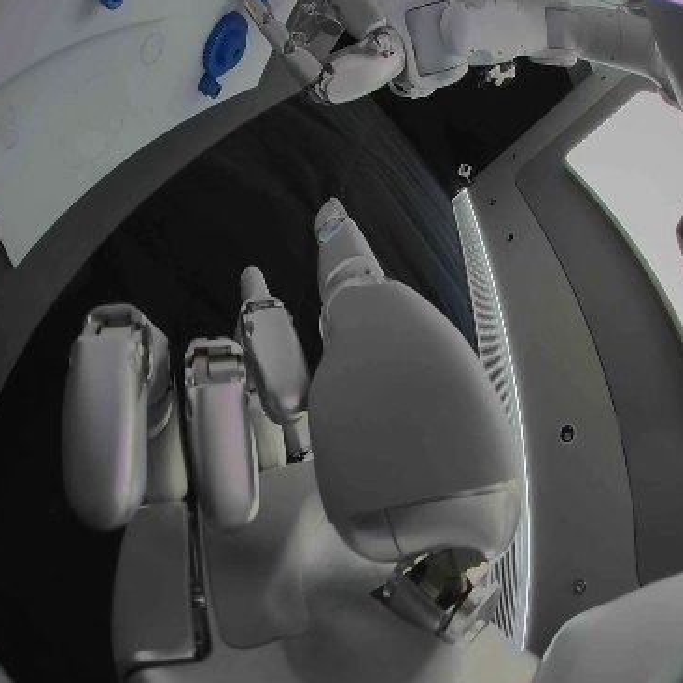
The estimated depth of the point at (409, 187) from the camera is 193.8 centimeters.
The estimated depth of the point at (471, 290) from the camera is 234.6 centimeters.
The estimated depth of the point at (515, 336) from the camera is 176.8 centimeters.
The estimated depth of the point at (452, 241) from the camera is 241.1 centimeters.
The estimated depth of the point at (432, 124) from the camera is 239.5 centimeters.
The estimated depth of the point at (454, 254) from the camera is 233.0 centimeters.
